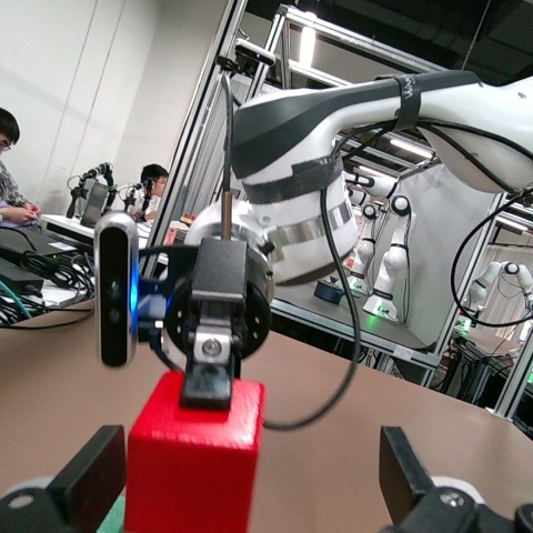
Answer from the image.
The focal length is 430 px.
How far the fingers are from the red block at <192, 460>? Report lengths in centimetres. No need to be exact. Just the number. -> 3
